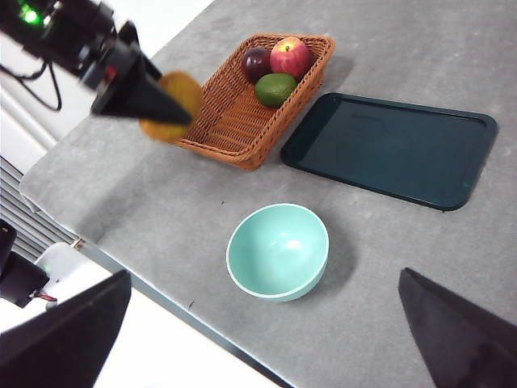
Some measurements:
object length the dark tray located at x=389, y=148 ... 268 millimeters
